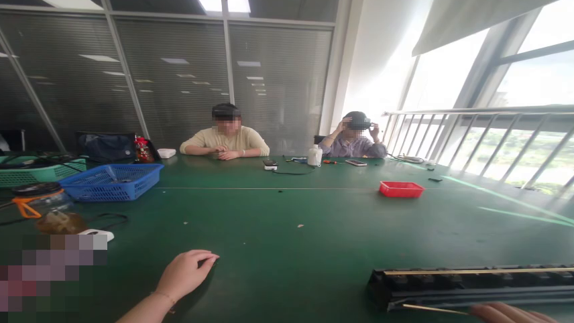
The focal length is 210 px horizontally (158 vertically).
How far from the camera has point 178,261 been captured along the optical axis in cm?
33.9

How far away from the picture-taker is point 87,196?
708 millimetres

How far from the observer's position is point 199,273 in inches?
12.84

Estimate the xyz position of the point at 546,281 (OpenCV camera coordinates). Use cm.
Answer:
(45.1, 27.5, 32.8)

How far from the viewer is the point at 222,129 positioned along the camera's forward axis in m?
1.663

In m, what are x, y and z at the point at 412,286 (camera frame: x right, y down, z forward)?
(0.204, 0.267, 0.300)

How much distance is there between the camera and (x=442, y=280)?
0.307 metres

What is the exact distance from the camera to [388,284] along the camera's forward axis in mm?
292

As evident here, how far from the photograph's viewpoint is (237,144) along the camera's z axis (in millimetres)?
1733

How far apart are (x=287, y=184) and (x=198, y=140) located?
101.4cm

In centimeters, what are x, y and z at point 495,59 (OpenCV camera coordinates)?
(138.7, -87.5, 164.2)

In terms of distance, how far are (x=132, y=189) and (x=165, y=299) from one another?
60.0 centimetres

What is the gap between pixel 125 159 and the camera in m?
1.314

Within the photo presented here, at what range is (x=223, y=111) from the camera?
158.7 cm
